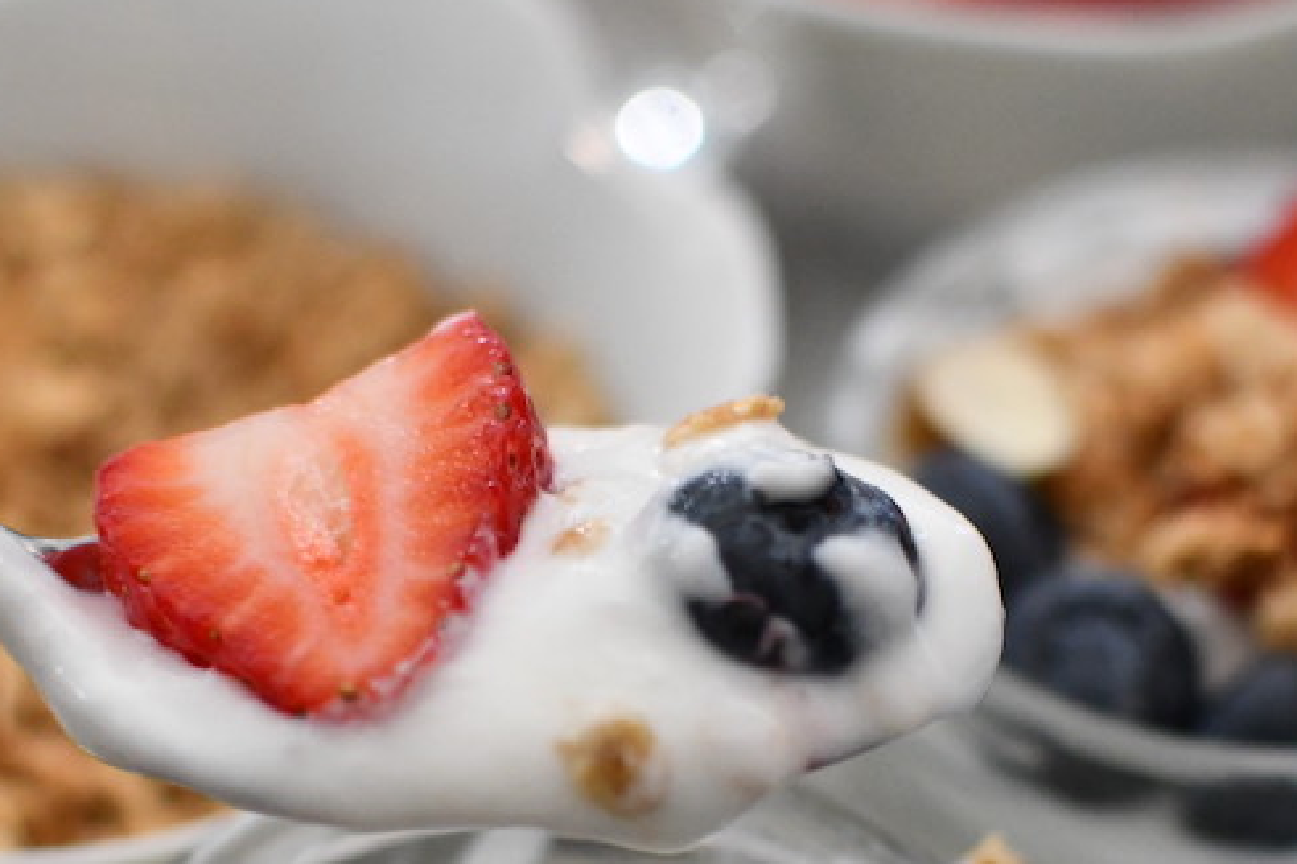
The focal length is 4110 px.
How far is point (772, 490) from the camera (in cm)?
24.9
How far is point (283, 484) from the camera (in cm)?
25.7
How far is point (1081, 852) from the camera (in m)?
0.316
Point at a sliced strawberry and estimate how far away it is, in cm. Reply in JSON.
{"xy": [328, 524], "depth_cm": 25.4}
